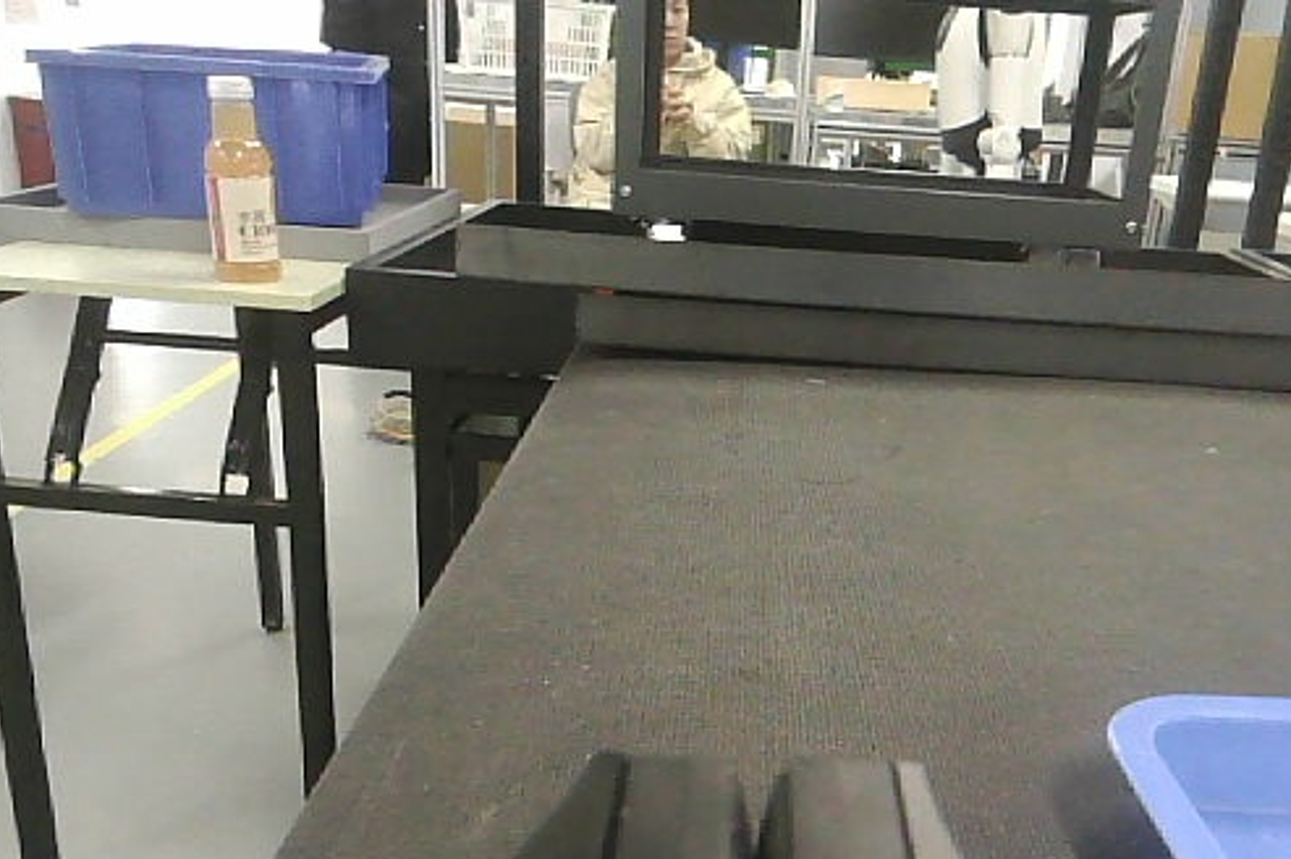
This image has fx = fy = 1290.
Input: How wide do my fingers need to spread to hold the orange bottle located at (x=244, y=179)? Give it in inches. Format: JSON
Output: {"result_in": 2.3}
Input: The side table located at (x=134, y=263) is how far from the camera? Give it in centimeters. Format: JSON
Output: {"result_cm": 125.6}
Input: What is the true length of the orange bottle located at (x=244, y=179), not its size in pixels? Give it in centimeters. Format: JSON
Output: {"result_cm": 18.0}
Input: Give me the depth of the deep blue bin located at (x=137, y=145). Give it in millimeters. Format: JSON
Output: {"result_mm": 1300}
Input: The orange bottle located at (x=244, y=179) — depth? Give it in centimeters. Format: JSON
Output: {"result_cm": 119.5}
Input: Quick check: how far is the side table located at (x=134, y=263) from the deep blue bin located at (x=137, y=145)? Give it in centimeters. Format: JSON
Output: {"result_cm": 13.7}
